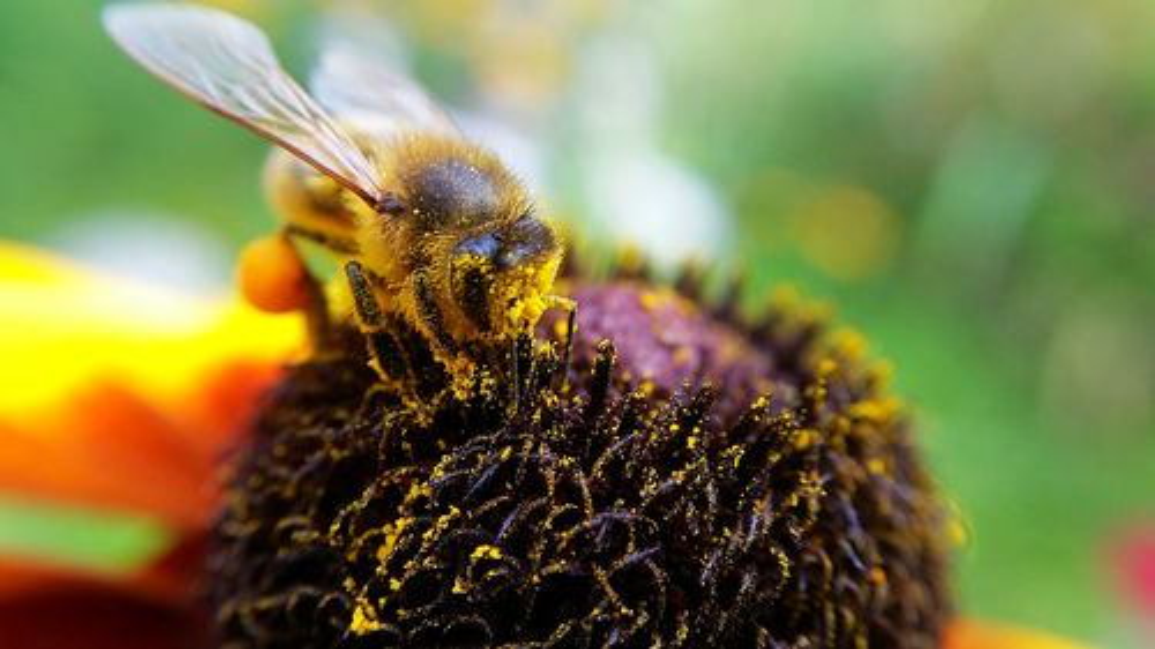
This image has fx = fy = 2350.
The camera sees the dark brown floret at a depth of 65 mm.
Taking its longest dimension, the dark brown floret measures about 20 mm.
